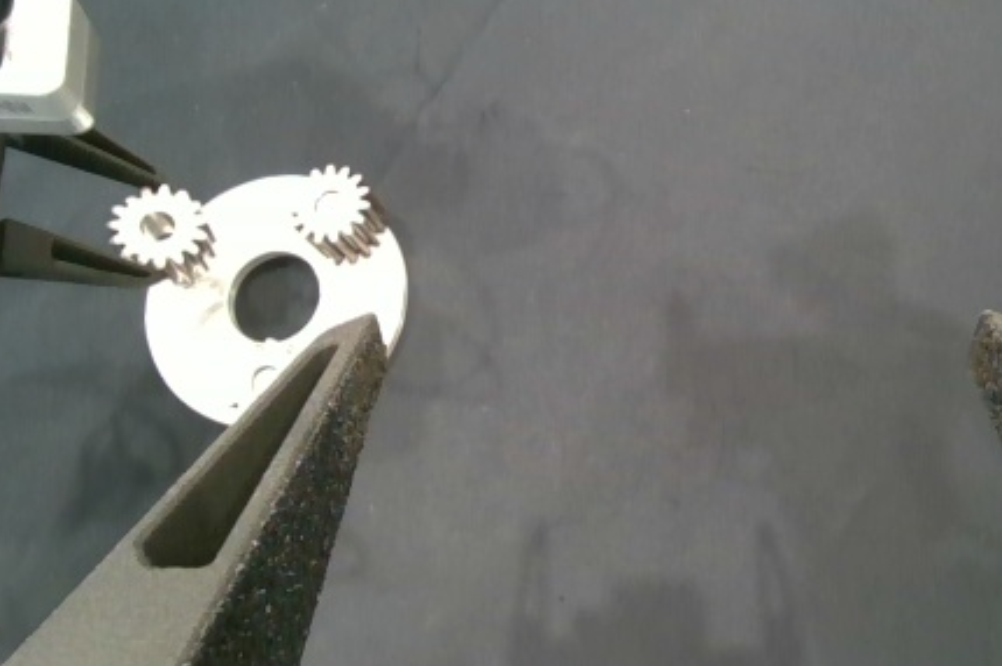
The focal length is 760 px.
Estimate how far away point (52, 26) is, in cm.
22.8
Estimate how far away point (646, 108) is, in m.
0.415
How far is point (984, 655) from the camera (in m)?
0.340
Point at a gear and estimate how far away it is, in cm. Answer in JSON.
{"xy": [341, 217], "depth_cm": 38.9}
